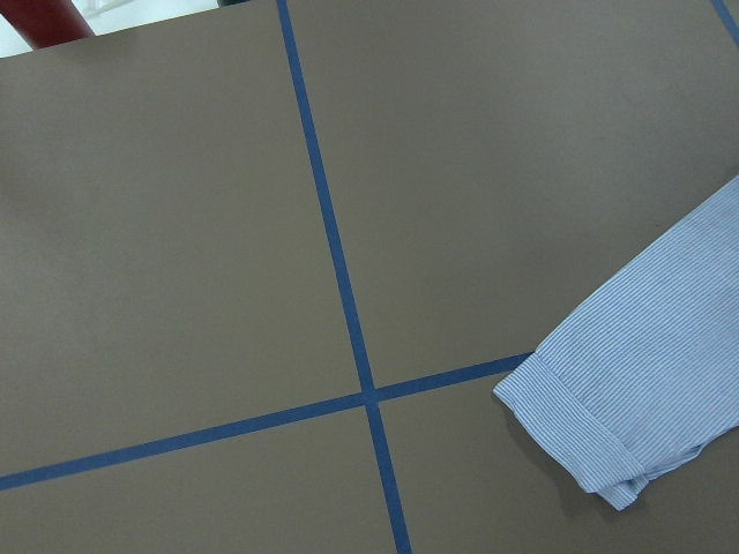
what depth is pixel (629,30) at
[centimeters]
49.6 centimeters
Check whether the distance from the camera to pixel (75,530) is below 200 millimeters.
no
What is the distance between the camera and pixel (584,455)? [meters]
0.373 meters
